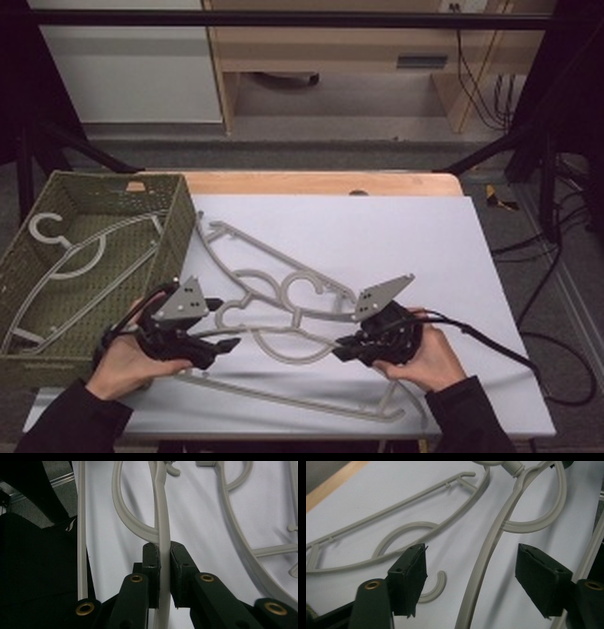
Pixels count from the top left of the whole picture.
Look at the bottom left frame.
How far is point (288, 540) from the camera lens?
0.185m

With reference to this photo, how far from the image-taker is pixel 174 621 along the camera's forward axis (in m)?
0.166

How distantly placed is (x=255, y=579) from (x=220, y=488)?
13.6 cm

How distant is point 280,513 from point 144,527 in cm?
20.2

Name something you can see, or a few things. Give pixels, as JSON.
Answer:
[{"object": "hanger", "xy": [161, 513]}]

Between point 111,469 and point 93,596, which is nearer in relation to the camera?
point 93,596

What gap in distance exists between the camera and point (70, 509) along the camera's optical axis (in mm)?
1114

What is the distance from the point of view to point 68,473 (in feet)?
4.156

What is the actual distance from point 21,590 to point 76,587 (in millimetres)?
67

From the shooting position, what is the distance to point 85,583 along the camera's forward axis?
0.193 m

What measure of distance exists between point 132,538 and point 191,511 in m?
0.093

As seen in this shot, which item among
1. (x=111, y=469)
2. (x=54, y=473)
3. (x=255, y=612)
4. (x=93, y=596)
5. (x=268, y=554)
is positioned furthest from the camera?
(x=54, y=473)

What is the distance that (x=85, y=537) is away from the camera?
0.739 feet

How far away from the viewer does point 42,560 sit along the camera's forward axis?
0.242m

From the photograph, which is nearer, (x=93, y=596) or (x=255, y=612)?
(x=255, y=612)

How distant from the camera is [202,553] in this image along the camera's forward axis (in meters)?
0.193

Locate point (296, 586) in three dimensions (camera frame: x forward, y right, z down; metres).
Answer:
(0.165, 0.160, 0.045)

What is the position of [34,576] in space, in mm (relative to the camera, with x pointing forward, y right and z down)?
(222, -168, 46)
